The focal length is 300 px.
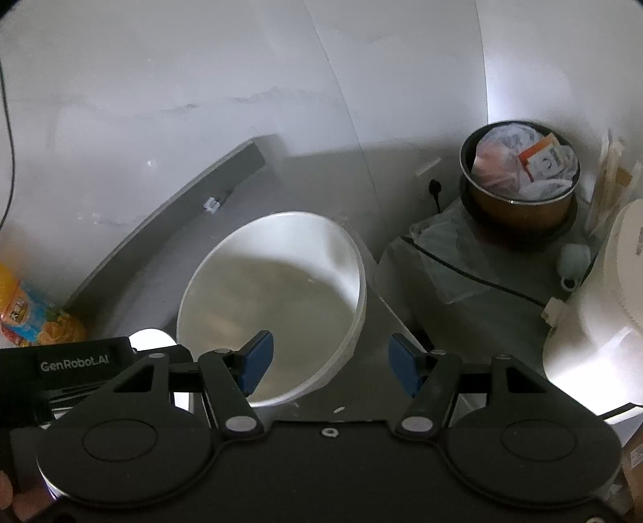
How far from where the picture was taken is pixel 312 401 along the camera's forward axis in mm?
205

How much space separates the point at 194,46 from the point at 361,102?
26.7 cm

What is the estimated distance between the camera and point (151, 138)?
11.88 inches

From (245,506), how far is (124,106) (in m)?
0.394

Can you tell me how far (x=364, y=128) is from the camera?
0.452 metres

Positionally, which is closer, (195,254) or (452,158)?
(195,254)

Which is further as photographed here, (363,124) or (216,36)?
(363,124)

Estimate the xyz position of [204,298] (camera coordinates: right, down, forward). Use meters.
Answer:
(-0.096, 0.023, 0.215)

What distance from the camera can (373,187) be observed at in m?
0.551

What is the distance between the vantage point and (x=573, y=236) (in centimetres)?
37.7

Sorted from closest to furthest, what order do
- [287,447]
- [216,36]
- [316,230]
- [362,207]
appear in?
[287,447]
[316,230]
[216,36]
[362,207]

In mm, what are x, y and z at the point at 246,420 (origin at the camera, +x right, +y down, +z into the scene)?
(-18, 33, 57)

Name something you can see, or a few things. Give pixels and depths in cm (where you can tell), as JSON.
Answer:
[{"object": "black cord", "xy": [474, 278]}, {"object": "dark pot", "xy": [521, 180], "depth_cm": 37.2}, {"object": "white appliance", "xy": [603, 322]}, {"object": "orange juice bottle", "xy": [28, 314]}]

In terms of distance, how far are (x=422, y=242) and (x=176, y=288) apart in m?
0.401

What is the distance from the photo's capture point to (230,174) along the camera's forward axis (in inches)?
15.13

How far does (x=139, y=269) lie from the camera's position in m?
0.393

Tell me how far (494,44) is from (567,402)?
2.127 feet

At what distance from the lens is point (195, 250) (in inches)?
14.13
